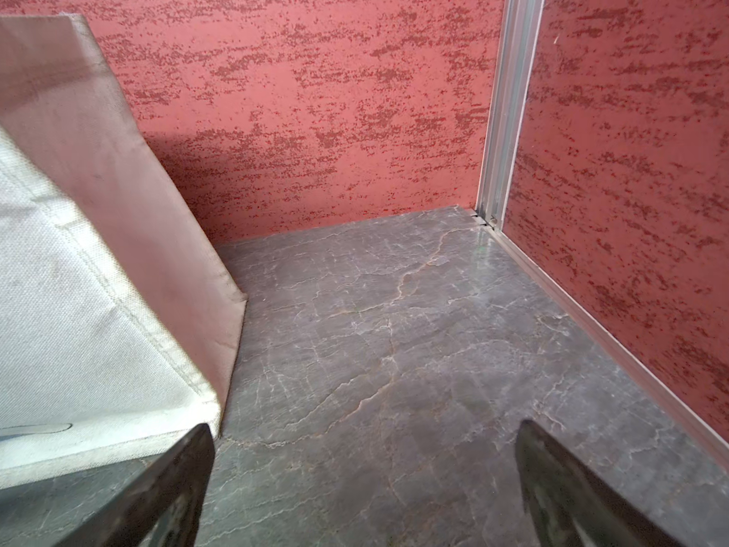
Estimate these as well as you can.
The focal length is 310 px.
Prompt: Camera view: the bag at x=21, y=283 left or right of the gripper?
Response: Left

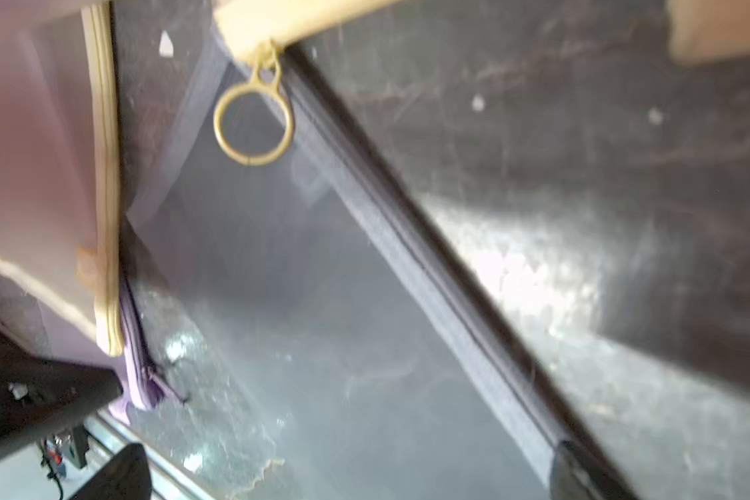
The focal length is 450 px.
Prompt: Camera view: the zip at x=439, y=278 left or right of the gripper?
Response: Right

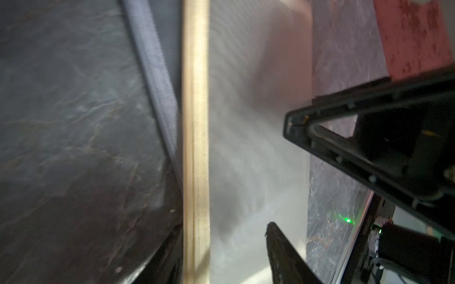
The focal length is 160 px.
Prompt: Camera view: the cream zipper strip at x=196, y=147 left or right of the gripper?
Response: Left

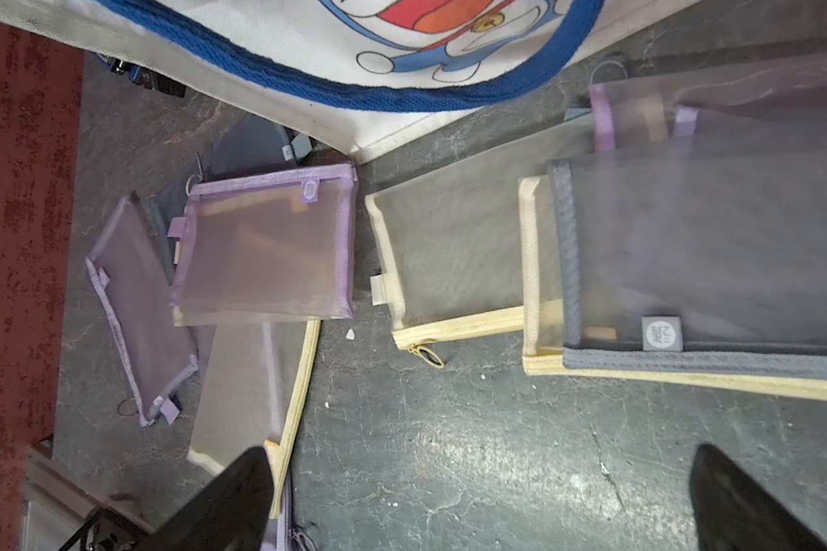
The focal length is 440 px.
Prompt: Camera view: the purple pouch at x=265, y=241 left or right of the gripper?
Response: Left

